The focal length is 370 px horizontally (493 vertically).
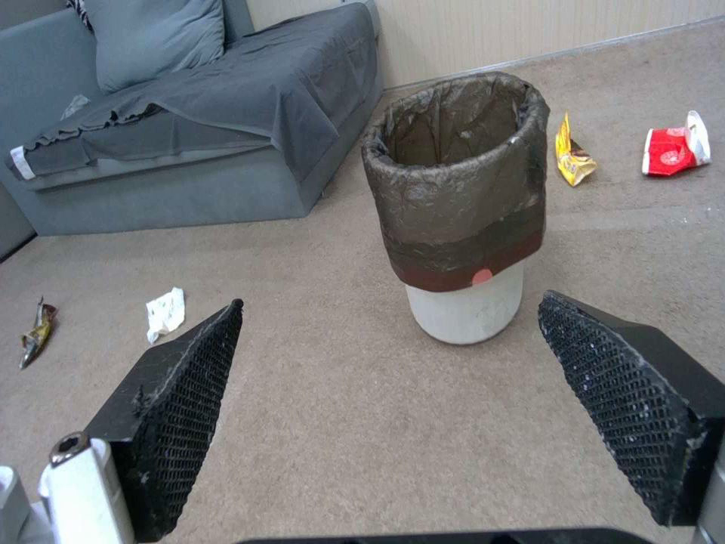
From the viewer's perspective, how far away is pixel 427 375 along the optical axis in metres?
0.58

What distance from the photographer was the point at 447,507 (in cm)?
45.0

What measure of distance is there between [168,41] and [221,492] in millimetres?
1274

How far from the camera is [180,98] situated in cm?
86.5

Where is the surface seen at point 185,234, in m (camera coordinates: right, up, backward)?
(-0.561, 0.097, -1.175)

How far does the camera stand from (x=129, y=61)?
54.37 inches

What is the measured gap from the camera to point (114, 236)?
4.372 feet

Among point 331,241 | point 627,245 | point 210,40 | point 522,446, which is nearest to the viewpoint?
point 522,446

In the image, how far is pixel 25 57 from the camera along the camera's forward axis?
1372mm

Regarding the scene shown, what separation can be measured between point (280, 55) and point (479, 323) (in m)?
0.79

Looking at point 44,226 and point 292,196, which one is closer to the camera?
point 292,196

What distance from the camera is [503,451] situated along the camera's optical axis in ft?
1.56

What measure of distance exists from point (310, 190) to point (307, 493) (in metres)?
0.68

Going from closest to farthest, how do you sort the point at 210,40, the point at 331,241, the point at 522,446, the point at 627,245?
the point at 522,446 → the point at 627,245 → the point at 331,241 → the point at 210,40

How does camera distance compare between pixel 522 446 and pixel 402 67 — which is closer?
pixel 522 446

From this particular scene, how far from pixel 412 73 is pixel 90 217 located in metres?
1.30

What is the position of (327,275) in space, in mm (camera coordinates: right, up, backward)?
(-76, -1, -837)

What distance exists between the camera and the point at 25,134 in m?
1.35

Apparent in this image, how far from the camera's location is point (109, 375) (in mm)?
797

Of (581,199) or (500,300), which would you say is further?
(581,199)

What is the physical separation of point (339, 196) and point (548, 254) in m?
0.57

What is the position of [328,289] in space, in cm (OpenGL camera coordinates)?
(-6.9, -2.3, -80.0)

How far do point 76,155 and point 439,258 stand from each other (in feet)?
3.74
